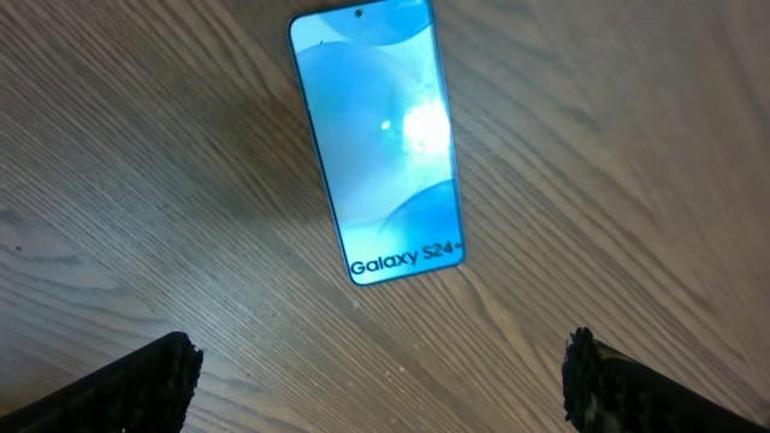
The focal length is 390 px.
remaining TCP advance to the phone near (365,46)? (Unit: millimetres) 144 mm in the pointing direction.
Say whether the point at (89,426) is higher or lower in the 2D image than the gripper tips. In the 2D image, the point at (89,426) appears lower than the gripper tips.
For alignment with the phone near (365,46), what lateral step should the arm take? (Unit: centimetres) 1.0 cm to the left, roughly.
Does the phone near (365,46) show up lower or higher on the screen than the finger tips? The phone near (365,46) is higher in the photo.
